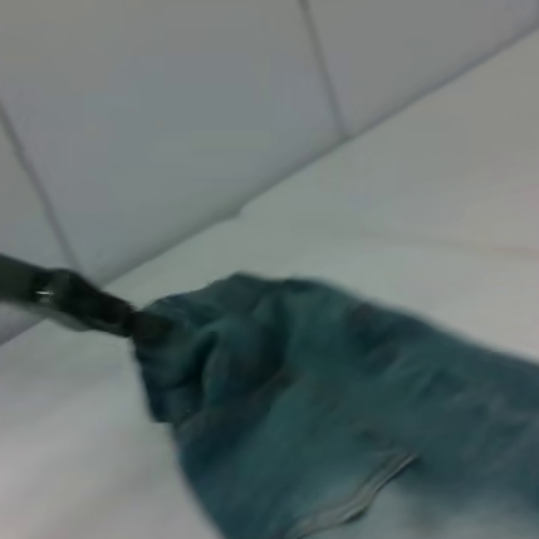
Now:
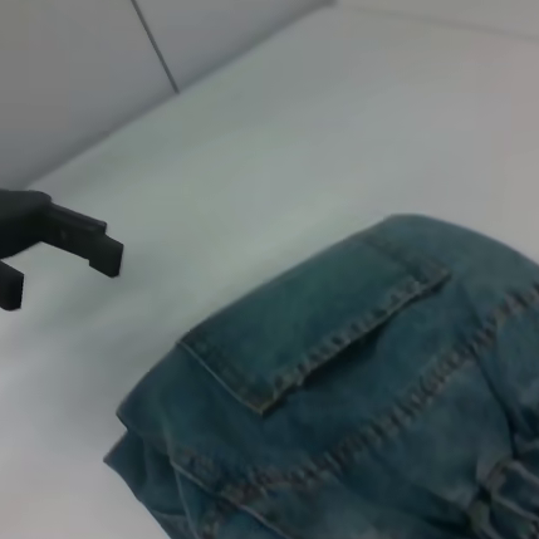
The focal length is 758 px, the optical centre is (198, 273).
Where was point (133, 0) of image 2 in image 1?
[47, 209]
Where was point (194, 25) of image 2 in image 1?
[106, 233]
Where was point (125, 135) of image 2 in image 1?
[33, 336]
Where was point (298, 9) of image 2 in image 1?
[205, 222]
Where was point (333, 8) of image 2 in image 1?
[238, 222]
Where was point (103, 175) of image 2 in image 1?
[7, 375]
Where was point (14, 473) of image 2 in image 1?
out of view
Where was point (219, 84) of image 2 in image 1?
[129, 288]
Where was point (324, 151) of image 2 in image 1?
hidden
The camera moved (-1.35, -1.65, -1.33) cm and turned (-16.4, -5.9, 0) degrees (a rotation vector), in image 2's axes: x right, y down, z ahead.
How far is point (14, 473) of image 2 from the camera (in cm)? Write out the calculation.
Match in image 1: out of view, so can't triangulate
Depth by eye ≈ 46.8 cm
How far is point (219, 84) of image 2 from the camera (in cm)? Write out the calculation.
Match in image 1: (129, 288)
Lens distortion: small
With the camera's turn undone = (129, 288) rotated by (16.4, 5.9, 0) degrees = (207, 66)
Disparity in y = 66 - 84 = -18 px
Pixels from centre = 66 - 273 = -207 px
Depth = (focal length · move down - pixels from centre · move ahead) / disparity = (758 · (-1.65) - (-207) · (-1.33)) / (-18) = (-1250.7 - 275.31) / (-18) = -1526.01 / (-18) = 84.8 cm
